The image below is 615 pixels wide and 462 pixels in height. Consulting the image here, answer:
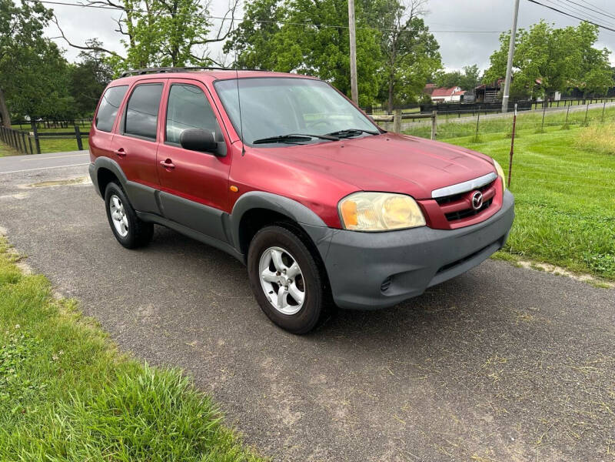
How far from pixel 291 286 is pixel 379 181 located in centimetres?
96

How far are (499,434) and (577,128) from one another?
19.1m

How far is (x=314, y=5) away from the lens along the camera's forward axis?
33.1 m

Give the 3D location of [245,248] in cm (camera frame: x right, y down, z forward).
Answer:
(-49, 14, 357)

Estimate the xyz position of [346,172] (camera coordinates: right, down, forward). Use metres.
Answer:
(0.25, -0.38, 2.93)

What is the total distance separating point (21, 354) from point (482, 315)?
10.8 ft

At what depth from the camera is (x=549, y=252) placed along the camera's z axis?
4621 millimetres

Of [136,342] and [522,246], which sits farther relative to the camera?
[522,246]

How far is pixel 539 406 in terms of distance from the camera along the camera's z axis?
2.48 meters

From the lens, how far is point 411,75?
52.9 metres

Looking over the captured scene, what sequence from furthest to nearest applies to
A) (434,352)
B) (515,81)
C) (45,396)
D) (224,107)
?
(515,81)
(224,107)
(434,352)
(45,396)

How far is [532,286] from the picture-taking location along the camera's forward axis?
3.98 metres

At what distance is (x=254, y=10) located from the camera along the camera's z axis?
3475 cm

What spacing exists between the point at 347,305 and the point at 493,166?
68.0 inches

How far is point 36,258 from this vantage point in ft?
16.6

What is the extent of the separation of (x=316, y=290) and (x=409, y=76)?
180ft

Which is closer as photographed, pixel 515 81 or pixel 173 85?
pixel 173 85

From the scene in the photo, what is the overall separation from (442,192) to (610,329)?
166cm

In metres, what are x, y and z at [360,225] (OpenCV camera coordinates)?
(0.32, -0.03, 2.72)

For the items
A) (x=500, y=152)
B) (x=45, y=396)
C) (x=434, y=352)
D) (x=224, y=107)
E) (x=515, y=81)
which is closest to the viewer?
(x=45, y=396)

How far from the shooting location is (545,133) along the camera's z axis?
55.0 feet

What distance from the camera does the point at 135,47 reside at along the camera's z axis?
2755 centimetres

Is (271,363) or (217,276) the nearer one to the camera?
(271,363)
